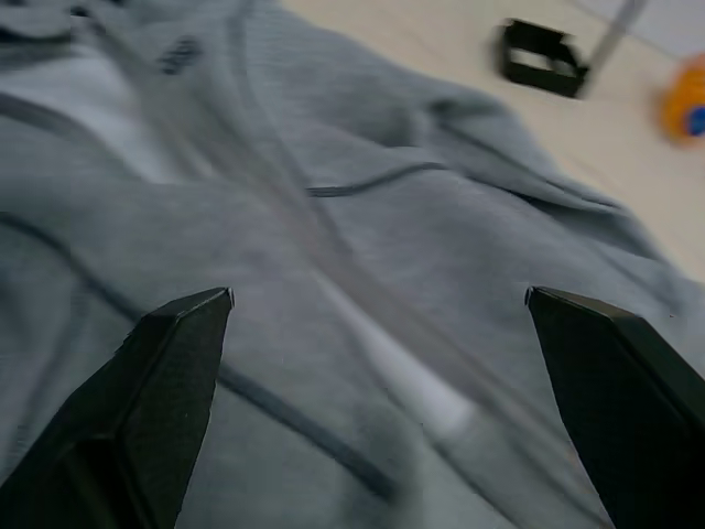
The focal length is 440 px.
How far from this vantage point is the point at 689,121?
0.372 metres

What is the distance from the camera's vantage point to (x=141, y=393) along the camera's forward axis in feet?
0.199

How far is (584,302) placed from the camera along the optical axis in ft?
0.275

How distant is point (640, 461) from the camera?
0.064 meters

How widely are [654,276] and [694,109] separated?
0.832ft

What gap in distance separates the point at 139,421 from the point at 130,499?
0.034ft

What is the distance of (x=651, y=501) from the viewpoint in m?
0.062

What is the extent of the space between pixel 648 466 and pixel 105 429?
0.249 ft

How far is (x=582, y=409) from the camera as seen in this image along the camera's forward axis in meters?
0.078

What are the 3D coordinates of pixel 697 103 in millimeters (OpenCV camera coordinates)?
(299, -138, 365)

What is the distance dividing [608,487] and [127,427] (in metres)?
0.075

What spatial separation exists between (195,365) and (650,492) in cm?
7.6

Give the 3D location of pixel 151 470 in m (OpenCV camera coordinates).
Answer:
(-0.029, 0.030, 0.063)

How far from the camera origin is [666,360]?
2.55 inches

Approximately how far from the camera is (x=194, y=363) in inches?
3.15

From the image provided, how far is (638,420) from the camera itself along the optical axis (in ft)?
0.212

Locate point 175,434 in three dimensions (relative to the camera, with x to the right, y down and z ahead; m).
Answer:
(-0.028, 0.028, 0.071)
